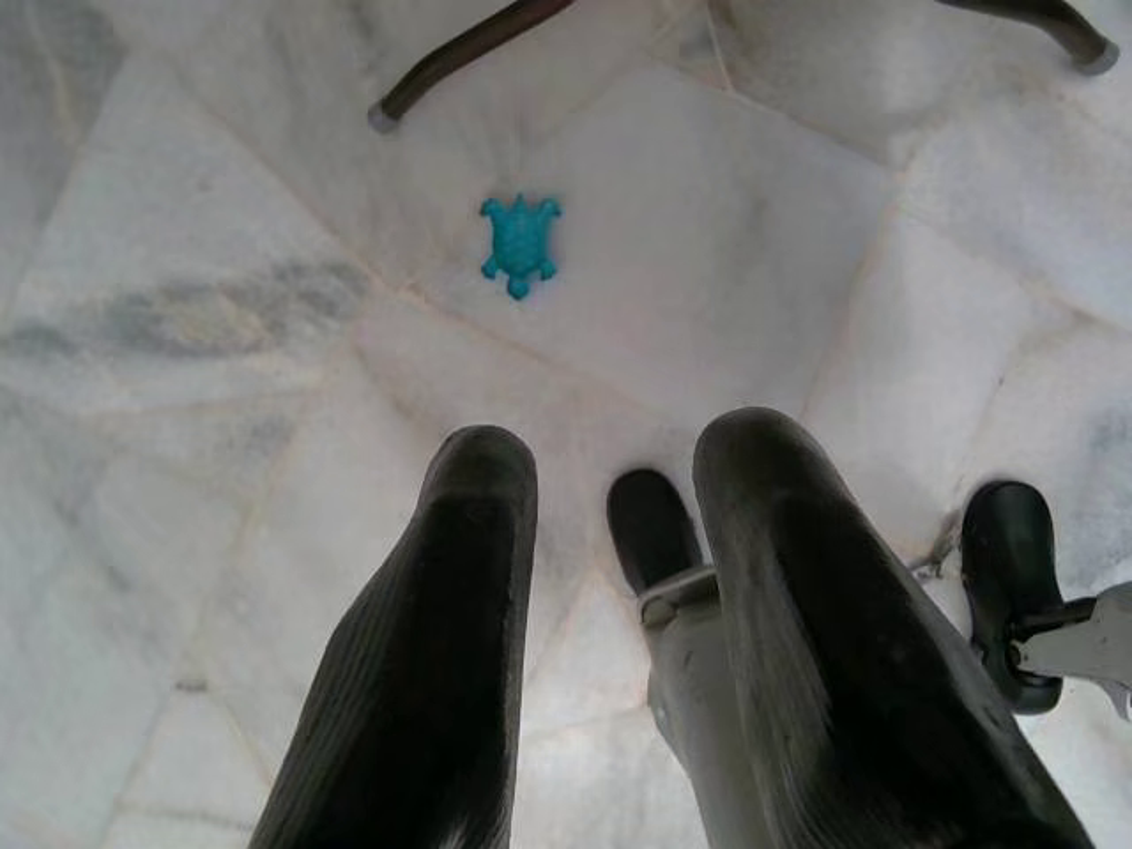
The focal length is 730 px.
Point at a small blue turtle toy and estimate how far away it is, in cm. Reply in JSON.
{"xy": [517, 241], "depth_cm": 64.5}
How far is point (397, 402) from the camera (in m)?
0.665
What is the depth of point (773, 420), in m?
0.110
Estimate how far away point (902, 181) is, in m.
0.636
